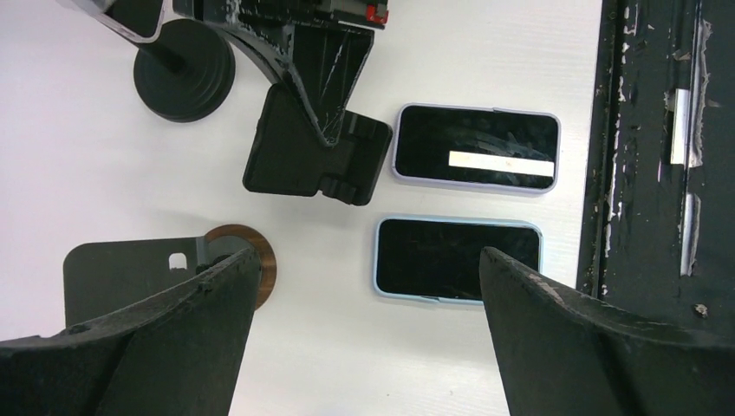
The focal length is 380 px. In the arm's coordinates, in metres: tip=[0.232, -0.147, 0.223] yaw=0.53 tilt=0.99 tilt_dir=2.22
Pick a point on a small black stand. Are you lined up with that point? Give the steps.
Small black stand: pixel (185, 62)
Going straight down, the gripper lands at: (409, 250)
Gap right in the image ≈ -0.233 m
Gap up in the image ≈ 0.197 m
Image right, in the arm's axes = (cos(yaw), sin(yaw)) = (cos(0.53), sin(0.53)) = (0.863, 0.506)
Image up, in the arm's axes = (-sin(yaw), cos(yaw)) = (-0.506, 0.863)
Move = gap right * image right + gap up * image up = -0.233 * (0.863, 0.506) + 0.197 * (-0.506, 0.863) = (-0.301, 0.052) m
Goal = tip + move = (0.232, -0.147) + (-0.301, 0.052) = (-0.069, -0.095) m
Length of the move = sqrt((-0.301)^2 + 0.052^2) = 0.305 m
Lined up (within 0.02 m)? 0.305 >= 0.02, so no
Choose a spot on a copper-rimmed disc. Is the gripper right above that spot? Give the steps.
Copper-rimmed disc: pixel (233, 230)
Going straight down, the gripper lands at: (409, 250)
Gap right in the image ≈ -0.179 m
Gap up in the image ≈ 0.020 m
Image right, in the arm's axes = (cos(yaw), sin(yaw)) = (cos(0.53), sin(0.53)) = (0.863, 0.506)
Image up, in the arm's axes = (-sin(yaw), cos(yaw)) = (-0.506, 0.863)
Move = gap right * image right + gap up * image up = -0.179 * (0.863, 0.506) + 0.020 * (-0.506, 0.863) = (-0.165, -0.073) m
Goal = tip + move = (0.232, -0.147) + (-0.165, -0.073) = (0.067, -0.220) m
Length of the move = sqrt((-0.165)^2 + (-0.073)^2) = 0.180 m
Lined up (within 0.02 m)? 0.180 >= 0.02, so no
